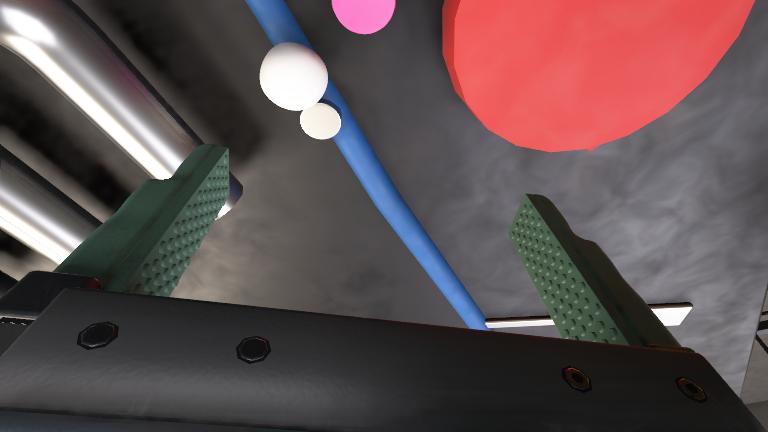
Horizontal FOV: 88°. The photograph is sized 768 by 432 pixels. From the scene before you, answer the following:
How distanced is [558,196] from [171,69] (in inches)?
15.40

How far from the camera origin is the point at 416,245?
0.457 meters

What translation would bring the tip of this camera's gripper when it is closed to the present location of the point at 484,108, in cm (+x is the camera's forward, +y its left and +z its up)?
(15.6, -7.9, 7.5)

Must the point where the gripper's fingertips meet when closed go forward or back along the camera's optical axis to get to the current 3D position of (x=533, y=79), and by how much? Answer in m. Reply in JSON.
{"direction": "forward", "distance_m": 0.134}

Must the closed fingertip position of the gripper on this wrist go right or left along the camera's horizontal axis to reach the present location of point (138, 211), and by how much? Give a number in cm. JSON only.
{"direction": "left", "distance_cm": 5.9}

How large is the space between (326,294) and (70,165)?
31.4cm

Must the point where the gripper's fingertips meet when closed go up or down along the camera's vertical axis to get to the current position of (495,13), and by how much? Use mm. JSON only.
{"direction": "up", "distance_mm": 122}

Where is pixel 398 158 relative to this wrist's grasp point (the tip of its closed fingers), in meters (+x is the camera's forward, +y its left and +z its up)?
(0.243, -0.016, 0.048)

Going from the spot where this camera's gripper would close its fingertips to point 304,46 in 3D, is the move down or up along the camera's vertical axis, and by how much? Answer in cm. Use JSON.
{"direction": "up", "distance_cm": 11.5}

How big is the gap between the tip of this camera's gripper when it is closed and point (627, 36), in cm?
23.1

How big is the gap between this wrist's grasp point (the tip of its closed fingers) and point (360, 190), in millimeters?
270

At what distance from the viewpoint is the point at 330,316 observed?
0.065 metres

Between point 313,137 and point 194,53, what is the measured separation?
11.5 centimetres

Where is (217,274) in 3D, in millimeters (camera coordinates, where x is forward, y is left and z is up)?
(507, 211, -74)

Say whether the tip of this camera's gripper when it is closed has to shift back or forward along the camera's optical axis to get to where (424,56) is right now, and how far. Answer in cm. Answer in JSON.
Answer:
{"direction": "forward", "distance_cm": 17.7}

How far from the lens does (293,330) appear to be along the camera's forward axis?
62mm

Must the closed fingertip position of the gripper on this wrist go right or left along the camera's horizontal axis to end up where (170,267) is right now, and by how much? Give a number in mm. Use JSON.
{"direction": "left", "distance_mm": 53}

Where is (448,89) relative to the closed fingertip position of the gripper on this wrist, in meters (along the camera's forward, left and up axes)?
(0.196, -0.058, 0.102)

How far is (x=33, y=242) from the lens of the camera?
14.74 inches

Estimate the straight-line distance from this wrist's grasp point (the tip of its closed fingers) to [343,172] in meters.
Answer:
0.258
